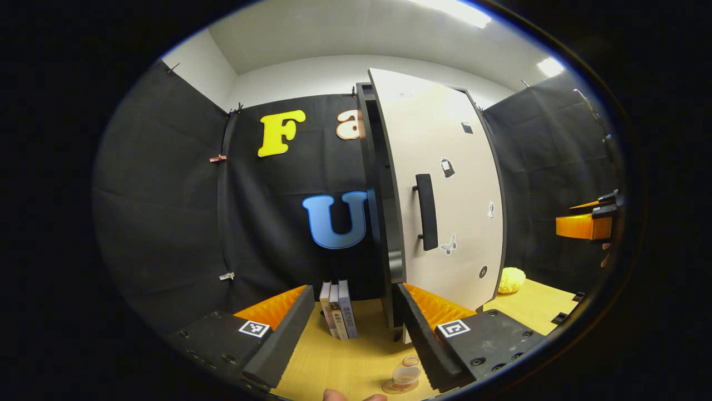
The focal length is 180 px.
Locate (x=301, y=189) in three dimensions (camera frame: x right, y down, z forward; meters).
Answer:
(-0.259, -0.071, 0.830)

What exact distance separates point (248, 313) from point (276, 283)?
35.18 inches

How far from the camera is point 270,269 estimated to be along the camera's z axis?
0.794 m

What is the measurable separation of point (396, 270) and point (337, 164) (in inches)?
25.29

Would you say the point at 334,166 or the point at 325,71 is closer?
the point at 334,166

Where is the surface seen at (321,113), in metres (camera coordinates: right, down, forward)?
(-0.200, -0.592, 0.906)

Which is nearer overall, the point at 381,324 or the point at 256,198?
the point at 381,324

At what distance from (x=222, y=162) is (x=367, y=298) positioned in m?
1.157

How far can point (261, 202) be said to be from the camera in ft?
2.643

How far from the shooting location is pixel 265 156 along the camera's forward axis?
0.828 meters

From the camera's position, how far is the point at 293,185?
828mm

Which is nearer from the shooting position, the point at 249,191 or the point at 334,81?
the point at 249,191

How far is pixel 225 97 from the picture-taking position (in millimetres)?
924

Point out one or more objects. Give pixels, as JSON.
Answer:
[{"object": "black handle", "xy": [425, 211]}, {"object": "small clear bottle", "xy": [406, 374]}, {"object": "wooden table", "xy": [345, 362]}]

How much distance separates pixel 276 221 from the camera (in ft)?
2.653

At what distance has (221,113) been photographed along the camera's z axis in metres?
0.742

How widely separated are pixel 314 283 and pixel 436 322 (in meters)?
0.870

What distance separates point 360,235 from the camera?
824 mm
